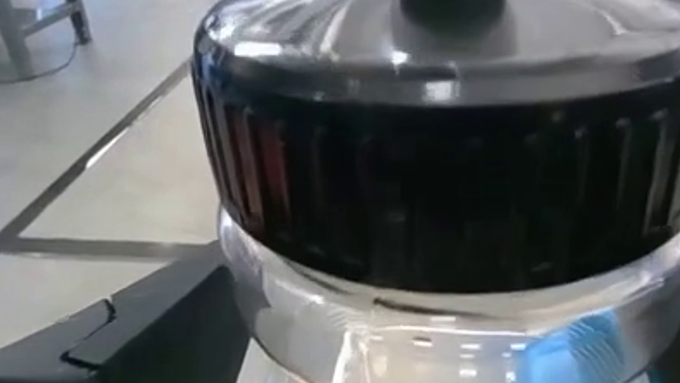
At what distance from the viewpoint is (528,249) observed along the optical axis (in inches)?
2.40

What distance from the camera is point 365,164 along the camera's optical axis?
60 mm

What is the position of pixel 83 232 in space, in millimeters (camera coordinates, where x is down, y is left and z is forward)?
(128, 827, 1928)

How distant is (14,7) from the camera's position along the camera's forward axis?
3.00 metres

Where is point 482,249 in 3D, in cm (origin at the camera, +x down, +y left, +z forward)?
(0.6, -1.6, 6.1)

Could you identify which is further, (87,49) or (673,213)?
(87,49)

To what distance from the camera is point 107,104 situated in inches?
107.98

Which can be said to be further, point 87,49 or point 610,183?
point 87,49

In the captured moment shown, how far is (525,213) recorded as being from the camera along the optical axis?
0.06 m

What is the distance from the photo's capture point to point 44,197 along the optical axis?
6.955 ft

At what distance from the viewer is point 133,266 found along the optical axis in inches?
69.70

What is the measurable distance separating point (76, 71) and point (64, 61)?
189 mm

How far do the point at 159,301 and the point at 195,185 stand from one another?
2.10 meters

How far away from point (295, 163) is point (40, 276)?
1931mm

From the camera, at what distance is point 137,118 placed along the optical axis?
102.34 inches

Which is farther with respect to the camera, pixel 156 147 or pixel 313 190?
pixel 156 147

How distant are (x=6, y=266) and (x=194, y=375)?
2.00 metres

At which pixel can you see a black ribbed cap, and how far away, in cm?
(463,149), 5.6 cm
